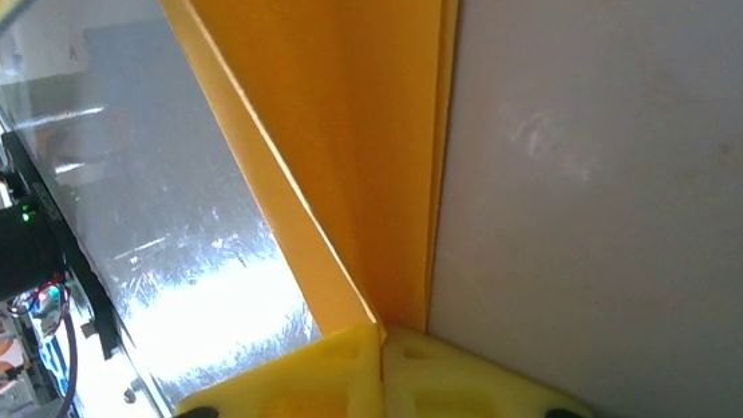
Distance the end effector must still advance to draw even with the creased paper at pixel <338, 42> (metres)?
approx. 0.005 metres
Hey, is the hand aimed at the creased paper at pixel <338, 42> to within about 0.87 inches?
no
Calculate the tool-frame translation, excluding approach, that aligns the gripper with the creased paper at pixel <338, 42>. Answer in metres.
0.007 metres to the left, then 0.054 metres up
